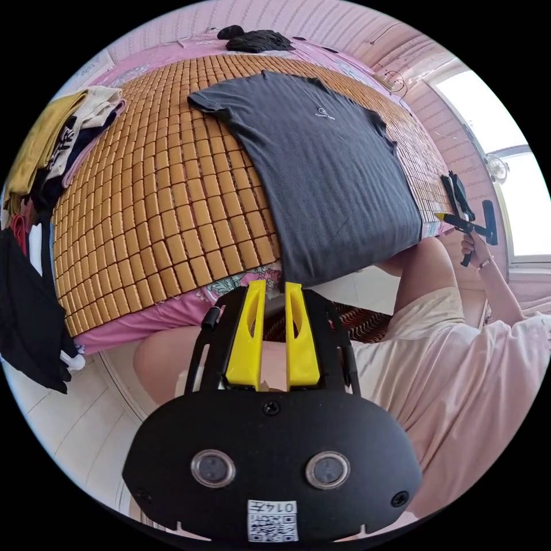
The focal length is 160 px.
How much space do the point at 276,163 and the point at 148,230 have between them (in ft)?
0.744

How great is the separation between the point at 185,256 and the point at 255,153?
0.199 m

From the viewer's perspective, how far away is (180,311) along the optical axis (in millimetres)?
207

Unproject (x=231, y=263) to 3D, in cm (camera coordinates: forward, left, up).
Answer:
(21.6, 6.5, 2.3)

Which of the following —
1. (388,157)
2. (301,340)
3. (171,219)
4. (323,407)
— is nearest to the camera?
(323,407)

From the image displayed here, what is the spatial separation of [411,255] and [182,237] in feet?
1.921

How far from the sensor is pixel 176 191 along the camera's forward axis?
18.9 cm

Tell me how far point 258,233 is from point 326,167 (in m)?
0.190

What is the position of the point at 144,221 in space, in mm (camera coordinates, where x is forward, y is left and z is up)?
(179, 196, 85)

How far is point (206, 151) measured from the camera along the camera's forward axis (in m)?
0.198

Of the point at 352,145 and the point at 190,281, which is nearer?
the point at 190,281

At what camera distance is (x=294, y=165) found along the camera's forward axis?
238mm

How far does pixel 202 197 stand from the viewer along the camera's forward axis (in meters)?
0.202

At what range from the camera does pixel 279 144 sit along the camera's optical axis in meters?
0.230

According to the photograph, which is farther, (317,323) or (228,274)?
(228,274)

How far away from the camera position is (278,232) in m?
0.230

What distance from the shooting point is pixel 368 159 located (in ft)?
0.951

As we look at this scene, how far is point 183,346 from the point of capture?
19.2 cm

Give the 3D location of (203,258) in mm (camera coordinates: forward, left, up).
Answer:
(204, 102, 29)

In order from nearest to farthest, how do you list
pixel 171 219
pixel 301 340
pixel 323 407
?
pixel 323 407
pixel 301 340
pixel 171 219

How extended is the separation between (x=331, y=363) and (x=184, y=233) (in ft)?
0.736

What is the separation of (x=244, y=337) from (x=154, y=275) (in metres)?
0.192

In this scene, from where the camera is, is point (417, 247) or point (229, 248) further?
point (417, 247)
